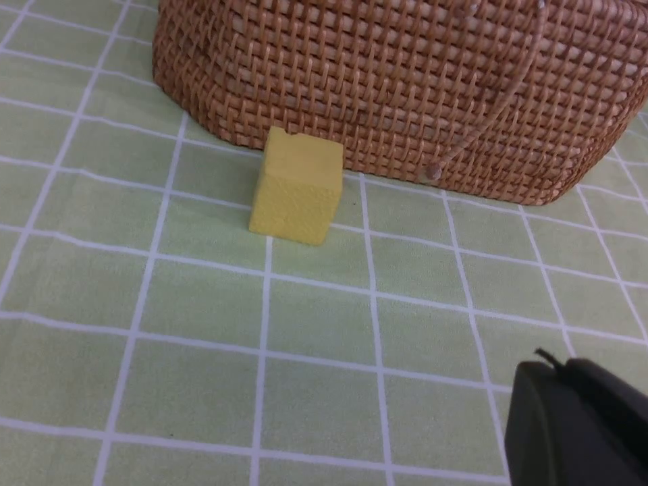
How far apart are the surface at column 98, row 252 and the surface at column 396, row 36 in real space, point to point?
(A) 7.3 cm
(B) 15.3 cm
B
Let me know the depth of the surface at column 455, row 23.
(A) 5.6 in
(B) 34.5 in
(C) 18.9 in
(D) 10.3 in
D
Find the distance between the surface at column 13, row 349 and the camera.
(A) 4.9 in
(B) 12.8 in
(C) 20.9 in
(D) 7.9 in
D
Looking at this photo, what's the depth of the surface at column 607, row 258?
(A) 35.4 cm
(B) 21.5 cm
A
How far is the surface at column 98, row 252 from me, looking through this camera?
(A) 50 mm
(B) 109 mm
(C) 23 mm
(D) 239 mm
D
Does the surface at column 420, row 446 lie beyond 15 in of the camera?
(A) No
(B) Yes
A
